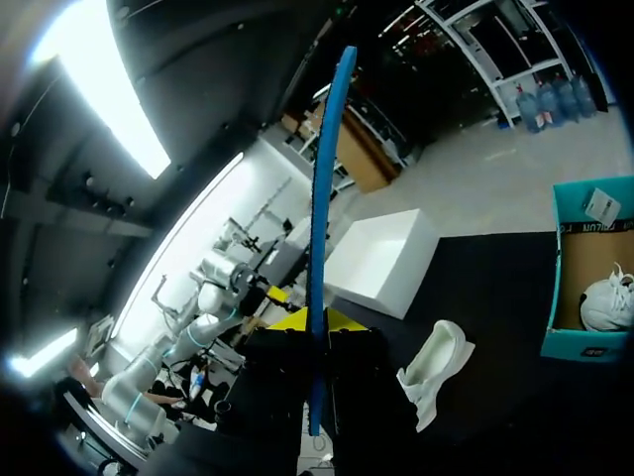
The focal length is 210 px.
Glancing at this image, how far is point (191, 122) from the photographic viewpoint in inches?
116.92

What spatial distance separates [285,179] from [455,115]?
379.5 cm

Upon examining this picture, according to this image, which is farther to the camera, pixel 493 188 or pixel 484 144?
pixel 484 144

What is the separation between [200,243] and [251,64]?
3905 millimetres

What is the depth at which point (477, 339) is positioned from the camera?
31.0 centimetres

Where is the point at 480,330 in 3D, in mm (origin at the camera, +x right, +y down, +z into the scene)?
(354, 211, 318)

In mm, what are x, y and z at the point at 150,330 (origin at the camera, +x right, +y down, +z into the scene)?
(-4172, 2395, 3515)

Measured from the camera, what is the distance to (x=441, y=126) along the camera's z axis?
306.2cm

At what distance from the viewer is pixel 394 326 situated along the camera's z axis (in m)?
0.535

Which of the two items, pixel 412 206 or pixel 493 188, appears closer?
pixel 493 188

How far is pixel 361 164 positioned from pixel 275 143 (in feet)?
8.249

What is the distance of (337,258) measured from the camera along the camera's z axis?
81.0cm

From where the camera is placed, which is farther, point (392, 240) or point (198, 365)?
point (198, 365)

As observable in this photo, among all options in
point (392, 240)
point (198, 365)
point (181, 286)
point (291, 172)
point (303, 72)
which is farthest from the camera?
point (291, 172)

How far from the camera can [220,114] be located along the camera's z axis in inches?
142.64

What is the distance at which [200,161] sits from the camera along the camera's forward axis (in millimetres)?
4234

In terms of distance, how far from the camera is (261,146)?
4772 millimetres

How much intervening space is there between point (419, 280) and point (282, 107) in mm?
4968

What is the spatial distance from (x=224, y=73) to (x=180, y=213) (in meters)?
3.173

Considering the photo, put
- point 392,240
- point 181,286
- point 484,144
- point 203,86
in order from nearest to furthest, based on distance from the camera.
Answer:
point 392,240 < point 484,144 < point 203,86 < point 181,286

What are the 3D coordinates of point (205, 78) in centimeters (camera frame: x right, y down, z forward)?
(-176.4, -241.7, 224.6)

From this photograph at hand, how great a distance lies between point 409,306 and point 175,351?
0.879 m

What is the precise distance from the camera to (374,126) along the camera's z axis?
3.053m
